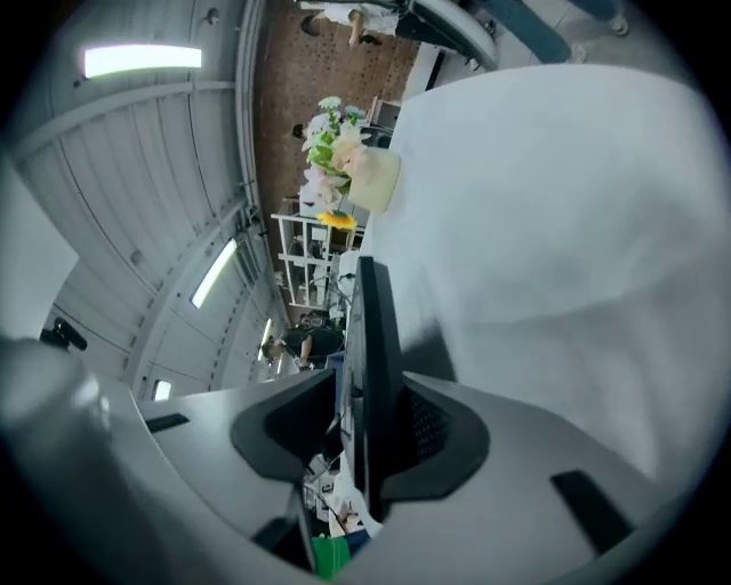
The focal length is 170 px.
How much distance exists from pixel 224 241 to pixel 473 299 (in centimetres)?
367.5

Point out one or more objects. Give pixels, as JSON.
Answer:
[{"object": "keyboard", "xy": [370, 330]}]

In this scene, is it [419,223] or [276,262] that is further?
[276,262]

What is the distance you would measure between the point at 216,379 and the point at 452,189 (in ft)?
13.812

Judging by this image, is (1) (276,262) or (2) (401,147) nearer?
(2) (401,147)

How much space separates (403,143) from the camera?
0.248 meters

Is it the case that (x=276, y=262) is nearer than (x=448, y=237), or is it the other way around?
(x=448, y=237)

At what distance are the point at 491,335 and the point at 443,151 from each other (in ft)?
0.548

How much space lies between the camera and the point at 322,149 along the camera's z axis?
0.838 ft

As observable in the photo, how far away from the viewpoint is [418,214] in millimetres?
180

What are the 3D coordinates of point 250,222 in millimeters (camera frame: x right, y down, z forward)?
(-2191, -1313, 2932)

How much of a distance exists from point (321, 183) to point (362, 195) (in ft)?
0.264

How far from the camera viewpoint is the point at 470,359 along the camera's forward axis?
0.087 m

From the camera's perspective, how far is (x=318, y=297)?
15.623 ft

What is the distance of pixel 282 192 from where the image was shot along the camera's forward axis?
113.85 inches

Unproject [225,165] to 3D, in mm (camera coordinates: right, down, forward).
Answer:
(-2229, -2027, 2002)

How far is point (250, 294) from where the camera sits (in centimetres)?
376.3

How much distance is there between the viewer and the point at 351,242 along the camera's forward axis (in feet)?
10.143
